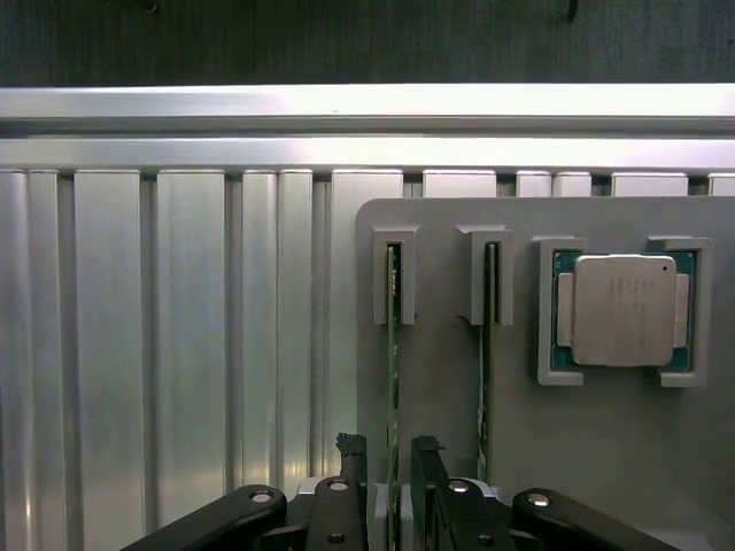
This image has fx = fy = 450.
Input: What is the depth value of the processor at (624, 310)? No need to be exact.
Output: 172mm
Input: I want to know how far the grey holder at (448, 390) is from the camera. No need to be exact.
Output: 191mm
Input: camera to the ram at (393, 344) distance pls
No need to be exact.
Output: 171mm
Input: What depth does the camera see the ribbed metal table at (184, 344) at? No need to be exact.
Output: 205mm
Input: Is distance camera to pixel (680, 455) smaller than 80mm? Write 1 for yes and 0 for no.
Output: 0
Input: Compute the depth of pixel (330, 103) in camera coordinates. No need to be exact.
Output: 197mm
